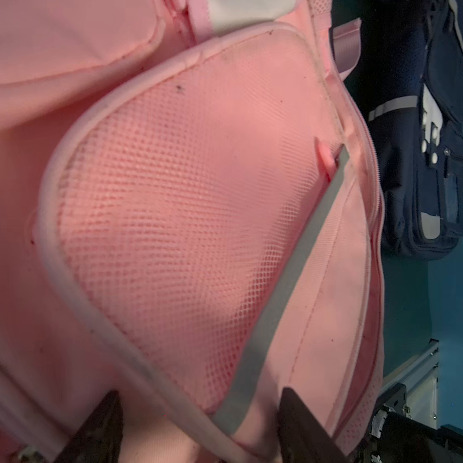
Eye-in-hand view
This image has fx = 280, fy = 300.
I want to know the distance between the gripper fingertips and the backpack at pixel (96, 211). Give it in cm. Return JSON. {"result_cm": 6.4}
